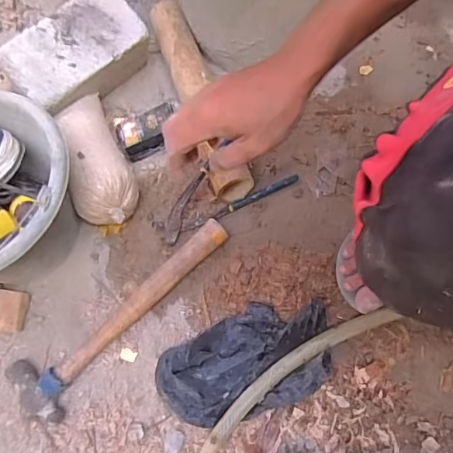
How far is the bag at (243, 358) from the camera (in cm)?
56.7
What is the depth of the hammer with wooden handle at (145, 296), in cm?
61.0
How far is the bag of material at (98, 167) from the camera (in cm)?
65.8
